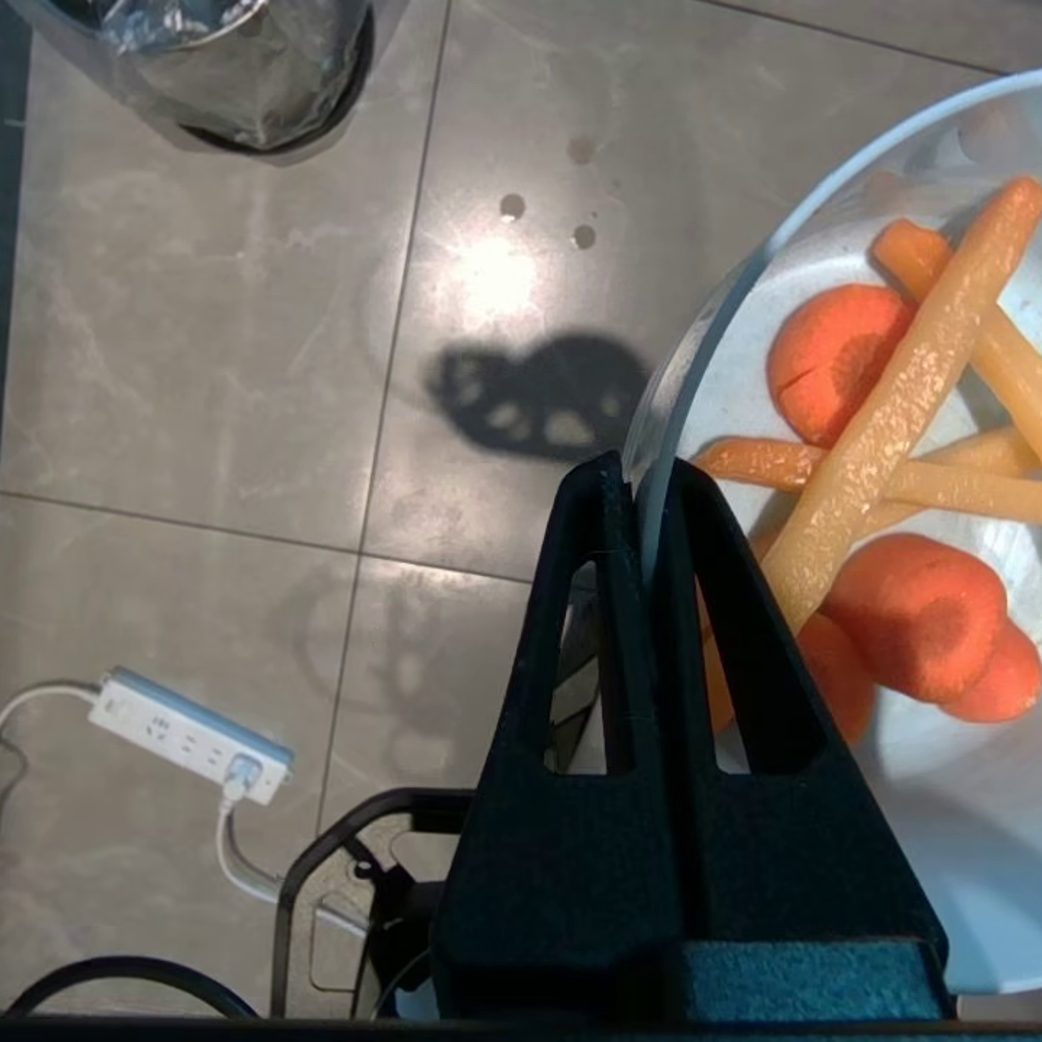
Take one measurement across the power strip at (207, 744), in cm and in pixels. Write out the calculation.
True size ~ 21.0 cm
Edge pixels: (100, 692), (285, 782)
Size in pixels = sqrt((285 - 100)**2 + (782 - 692)**2) = 206 px
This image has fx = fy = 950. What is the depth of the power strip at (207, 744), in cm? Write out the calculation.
Distance = focal length * true size / size in pixels = 950 * 21.0 / 206 = 96.8 cm
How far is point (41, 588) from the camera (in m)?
0.97
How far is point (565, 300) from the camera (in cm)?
94.1
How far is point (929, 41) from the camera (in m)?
0.91
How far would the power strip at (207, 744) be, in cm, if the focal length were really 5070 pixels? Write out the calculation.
Distance = focal length * true size / size in pixels = 5070 * 21.0 / 206 = 516.8 cm
